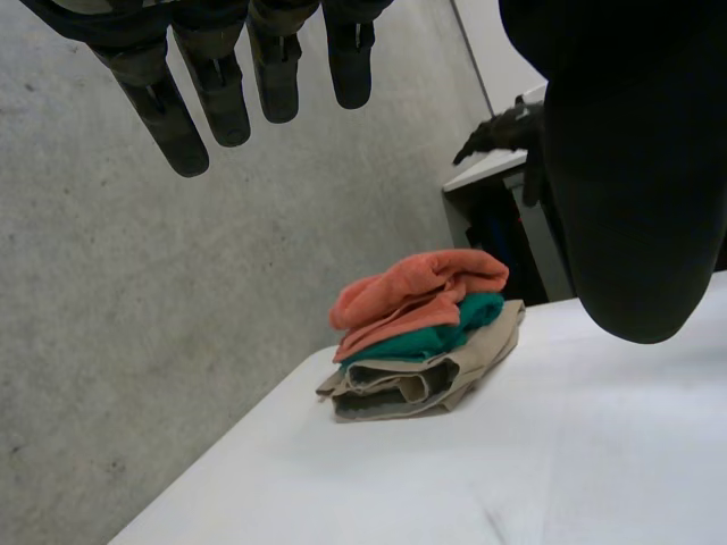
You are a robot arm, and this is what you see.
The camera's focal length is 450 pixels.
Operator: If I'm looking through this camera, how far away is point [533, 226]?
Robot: 166.3 cm
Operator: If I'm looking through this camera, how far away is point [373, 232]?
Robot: 126.1 cm
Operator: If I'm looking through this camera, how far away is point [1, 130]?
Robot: 58.6 cm
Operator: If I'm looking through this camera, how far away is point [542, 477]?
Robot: 37.2 cm
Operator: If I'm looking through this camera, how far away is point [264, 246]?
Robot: 91.6 cm
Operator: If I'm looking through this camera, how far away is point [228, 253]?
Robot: 84.0 cm
